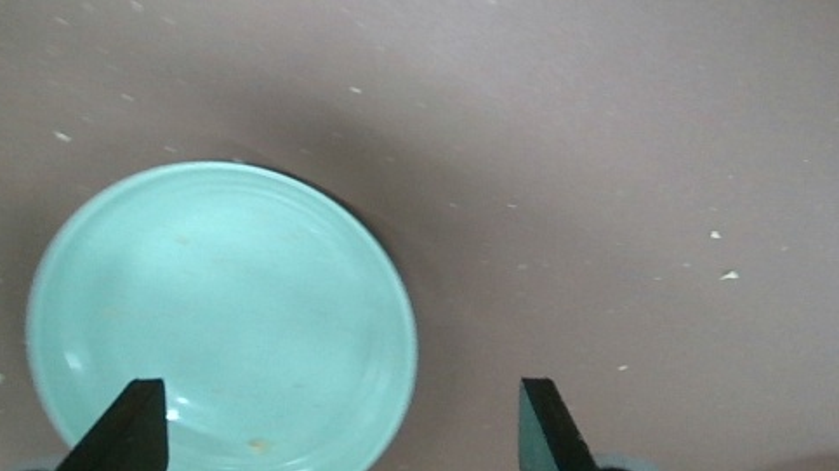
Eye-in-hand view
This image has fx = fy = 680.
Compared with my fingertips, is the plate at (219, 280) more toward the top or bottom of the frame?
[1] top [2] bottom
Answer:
[1]
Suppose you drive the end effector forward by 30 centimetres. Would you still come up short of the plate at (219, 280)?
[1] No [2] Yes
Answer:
[1]
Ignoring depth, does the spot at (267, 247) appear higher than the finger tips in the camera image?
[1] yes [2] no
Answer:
[1]
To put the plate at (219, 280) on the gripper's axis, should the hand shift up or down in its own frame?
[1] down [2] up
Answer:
[1]
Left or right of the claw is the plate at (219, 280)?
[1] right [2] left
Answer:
[2]
